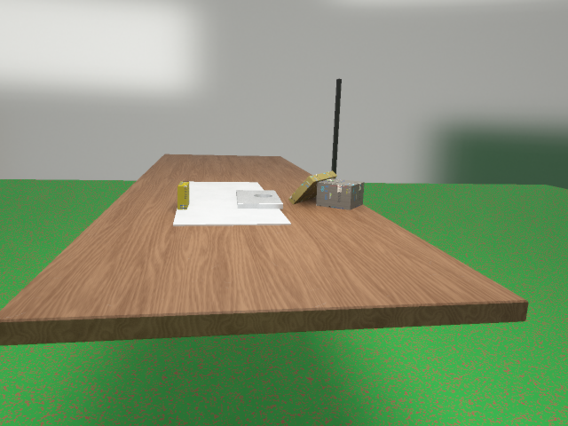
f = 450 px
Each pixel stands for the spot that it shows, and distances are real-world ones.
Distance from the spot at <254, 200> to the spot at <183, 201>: 16.0 centimetres
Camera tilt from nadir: 78°
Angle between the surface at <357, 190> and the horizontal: 89°
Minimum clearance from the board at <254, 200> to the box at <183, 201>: 10.4 centimetres
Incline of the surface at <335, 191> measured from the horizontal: 90°
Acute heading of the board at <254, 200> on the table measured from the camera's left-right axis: 83°
